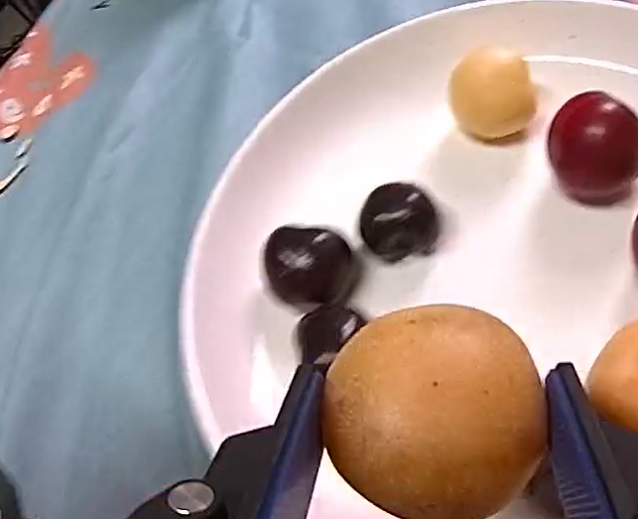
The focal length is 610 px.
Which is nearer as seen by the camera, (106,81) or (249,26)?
(249,26)

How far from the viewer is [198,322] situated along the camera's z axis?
0.223m

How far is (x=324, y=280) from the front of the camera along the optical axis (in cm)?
22.1

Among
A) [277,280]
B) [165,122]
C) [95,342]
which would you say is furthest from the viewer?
[165,122]

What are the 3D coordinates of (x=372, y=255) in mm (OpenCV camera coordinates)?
(21, -2, 237)

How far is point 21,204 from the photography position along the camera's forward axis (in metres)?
0.357

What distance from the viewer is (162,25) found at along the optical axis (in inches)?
16.04

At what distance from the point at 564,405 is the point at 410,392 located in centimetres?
2.7

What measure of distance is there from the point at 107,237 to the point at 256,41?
144 millimetres

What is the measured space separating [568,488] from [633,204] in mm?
155

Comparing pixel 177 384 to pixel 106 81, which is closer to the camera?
pixel 177 384

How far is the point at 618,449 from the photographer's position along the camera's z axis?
8.5 centimetres

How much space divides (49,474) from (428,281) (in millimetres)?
193

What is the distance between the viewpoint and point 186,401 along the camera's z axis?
0.245 meters

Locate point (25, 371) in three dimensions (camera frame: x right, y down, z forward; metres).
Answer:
(-0.154, 0.058, 0.286)

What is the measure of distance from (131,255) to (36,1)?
5.280ft

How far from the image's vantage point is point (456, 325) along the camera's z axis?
0.370 ft

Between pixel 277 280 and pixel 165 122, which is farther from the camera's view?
pixel 165 122

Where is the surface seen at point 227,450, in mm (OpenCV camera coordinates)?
(-16, 32, 98)

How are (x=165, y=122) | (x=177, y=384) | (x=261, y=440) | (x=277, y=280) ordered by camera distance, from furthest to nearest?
(x=165, y=122) → (x=177, y=384) → (x=277, y=280) → (x=261, y=440)

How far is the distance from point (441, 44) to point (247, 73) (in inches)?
4.74

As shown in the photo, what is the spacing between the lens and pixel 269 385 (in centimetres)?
22.3

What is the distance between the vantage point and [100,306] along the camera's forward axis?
0.289 meters
